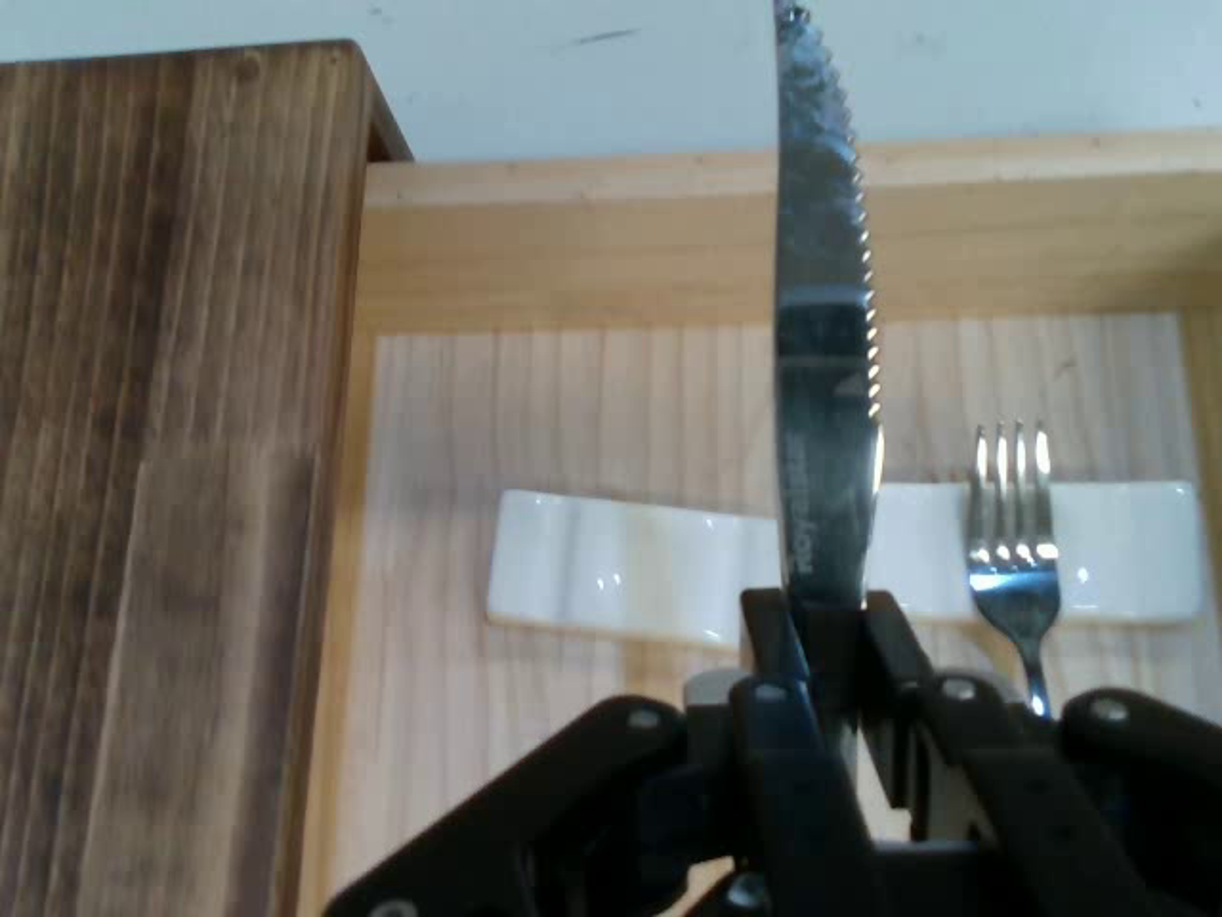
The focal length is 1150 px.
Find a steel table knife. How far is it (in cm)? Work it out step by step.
Location: (823, 346)
Edges: (776, 304), (871, 302)
Size in pixels = sqrt((871 - 776)^2 + (304 - 302)^2) = 95 px
Real size ≈ 1.3 cm
Depth = focal length * real size / size in pixels = 1150 * 1.3 / 95 = 15.7 cm
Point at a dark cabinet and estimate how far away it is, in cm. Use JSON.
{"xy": [161, 476], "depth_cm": 31.1}
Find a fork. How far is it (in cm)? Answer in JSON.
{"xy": [1007, 526], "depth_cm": 36.5}
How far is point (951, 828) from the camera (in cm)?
12.2
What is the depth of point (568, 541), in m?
0.387
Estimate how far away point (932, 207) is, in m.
0.352
